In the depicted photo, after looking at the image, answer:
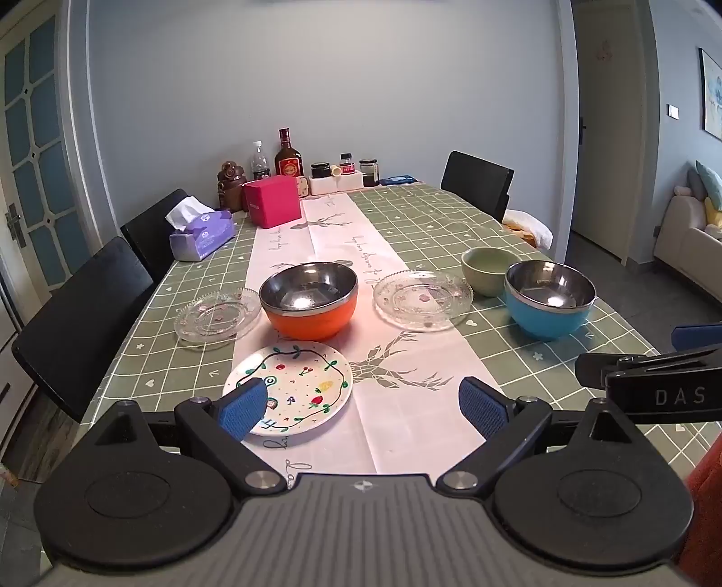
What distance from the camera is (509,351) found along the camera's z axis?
1.288 feet

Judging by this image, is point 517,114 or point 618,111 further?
point 618,111

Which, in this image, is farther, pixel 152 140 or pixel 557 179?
pixel 557 179

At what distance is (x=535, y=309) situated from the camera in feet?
1.181

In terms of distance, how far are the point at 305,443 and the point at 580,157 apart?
3.176 metres

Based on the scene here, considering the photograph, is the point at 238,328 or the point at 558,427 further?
the point at 238,328

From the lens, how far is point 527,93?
117.8 cm

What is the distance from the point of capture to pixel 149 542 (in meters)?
0.036

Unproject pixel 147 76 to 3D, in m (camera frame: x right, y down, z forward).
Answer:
(-0.816, -0.856, 0.866)

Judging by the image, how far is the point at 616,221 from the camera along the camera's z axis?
2.096m

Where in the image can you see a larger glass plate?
(423, 299)

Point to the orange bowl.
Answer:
(311,300)

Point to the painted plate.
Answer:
(295, 388)

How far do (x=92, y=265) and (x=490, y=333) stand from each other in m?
0.718

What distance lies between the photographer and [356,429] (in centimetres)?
31.8

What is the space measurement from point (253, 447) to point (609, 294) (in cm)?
227.0

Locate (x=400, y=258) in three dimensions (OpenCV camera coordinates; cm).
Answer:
(7.5, -8.4, 64.8)

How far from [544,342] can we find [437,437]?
0.211 metres

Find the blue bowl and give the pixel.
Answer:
(550, 298)

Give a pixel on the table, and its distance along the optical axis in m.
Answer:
(428,225), 0.793 m

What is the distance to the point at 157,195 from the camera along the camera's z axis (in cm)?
111.2

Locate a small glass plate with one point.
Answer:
(216, 314)

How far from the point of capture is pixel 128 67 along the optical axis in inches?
32.23
